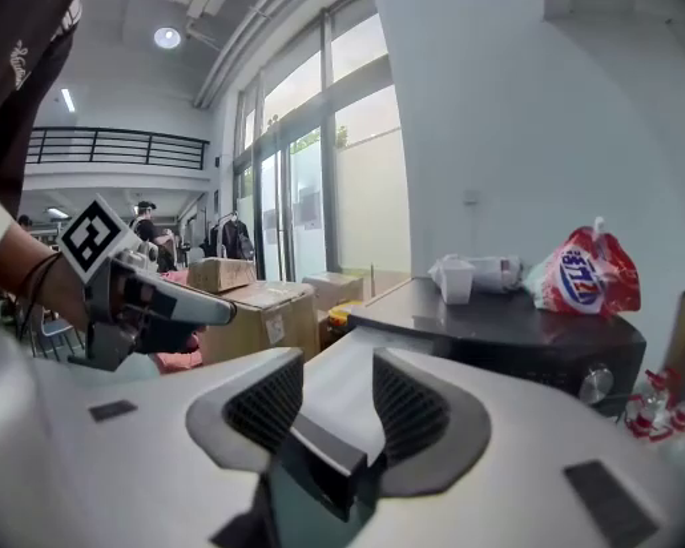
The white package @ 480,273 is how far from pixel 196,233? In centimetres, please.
Looks like 488.0 centimetres.
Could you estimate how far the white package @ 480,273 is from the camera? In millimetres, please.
I'd say 486 millimetres.
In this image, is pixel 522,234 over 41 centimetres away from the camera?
yes
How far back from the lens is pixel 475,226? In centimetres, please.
Its depth is about 97.5 centimetres.
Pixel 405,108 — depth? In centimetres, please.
The camera is 105.3 centimetres from pixel 405,108.
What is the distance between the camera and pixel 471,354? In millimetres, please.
About 294 millimetres from the camera.
